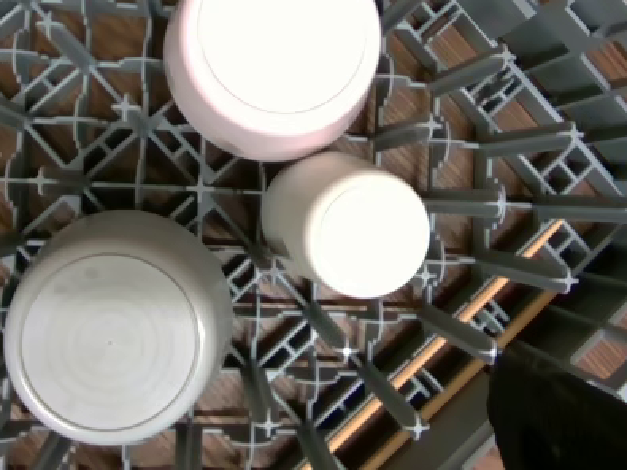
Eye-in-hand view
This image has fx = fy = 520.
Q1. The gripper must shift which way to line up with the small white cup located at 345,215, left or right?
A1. right

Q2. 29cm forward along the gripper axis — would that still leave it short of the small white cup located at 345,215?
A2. nope

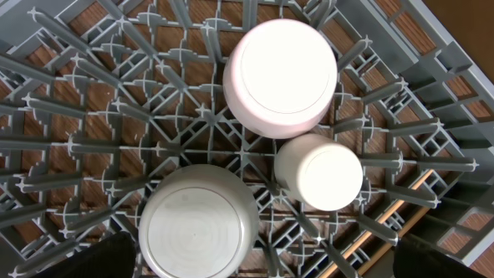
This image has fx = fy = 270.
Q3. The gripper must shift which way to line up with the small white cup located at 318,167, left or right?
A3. right

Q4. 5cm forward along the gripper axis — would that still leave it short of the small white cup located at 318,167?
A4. yep

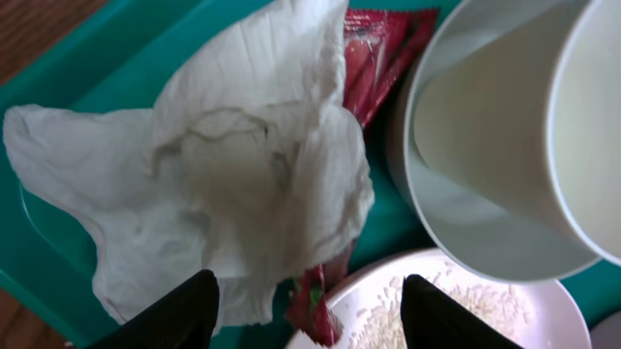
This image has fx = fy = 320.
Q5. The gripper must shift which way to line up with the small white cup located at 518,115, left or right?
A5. right

